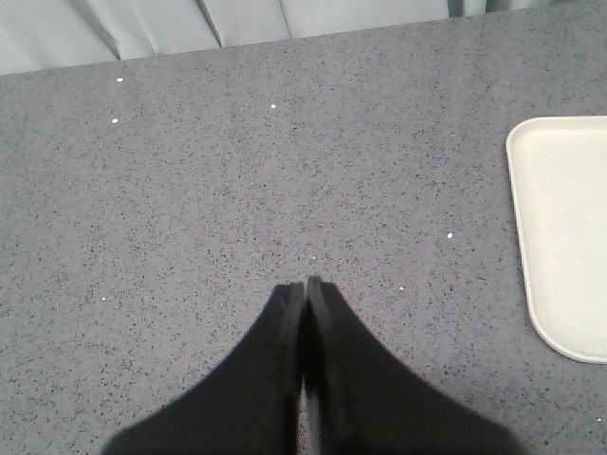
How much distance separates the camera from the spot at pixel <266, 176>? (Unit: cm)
45.2 centimetres
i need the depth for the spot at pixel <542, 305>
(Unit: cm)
33.3 centimetres
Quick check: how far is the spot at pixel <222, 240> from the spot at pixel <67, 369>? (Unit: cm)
15.6 centimetres
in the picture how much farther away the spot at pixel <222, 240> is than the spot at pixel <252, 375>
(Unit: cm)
34.1 centimetres
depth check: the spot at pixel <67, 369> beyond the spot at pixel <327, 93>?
No
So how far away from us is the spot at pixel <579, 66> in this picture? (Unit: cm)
46.9 centimetres
